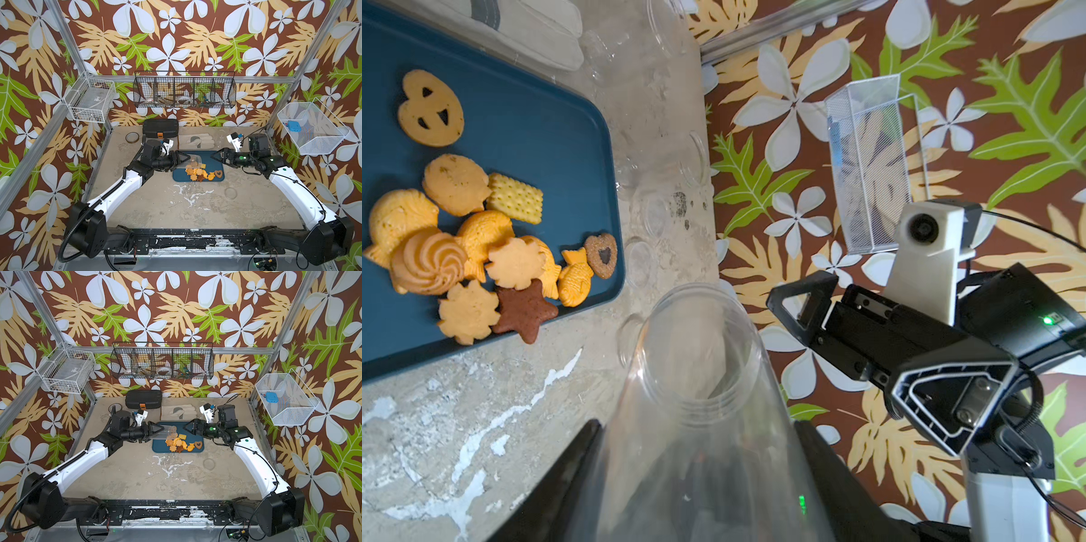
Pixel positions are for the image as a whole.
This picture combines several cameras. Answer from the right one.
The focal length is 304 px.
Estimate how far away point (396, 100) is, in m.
0.206
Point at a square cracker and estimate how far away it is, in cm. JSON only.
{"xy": [514, 199], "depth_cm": 26.8}
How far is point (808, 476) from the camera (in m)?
0.065
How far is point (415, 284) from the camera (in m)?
0.197
